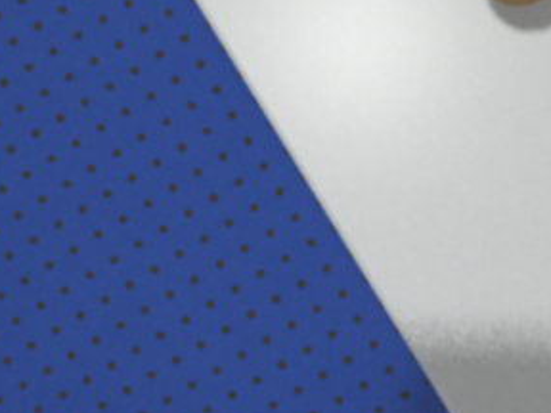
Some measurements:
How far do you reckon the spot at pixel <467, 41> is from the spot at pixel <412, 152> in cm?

4.3 cm

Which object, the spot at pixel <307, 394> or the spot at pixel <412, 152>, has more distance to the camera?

the spot at pixel <307, 394>

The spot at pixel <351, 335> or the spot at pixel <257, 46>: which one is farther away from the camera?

the spot at pixel <351, 335>

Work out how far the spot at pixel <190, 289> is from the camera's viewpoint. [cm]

106.5 cm

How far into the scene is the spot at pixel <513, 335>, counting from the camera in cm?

22.6 cm

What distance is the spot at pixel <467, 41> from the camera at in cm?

22.6 cm

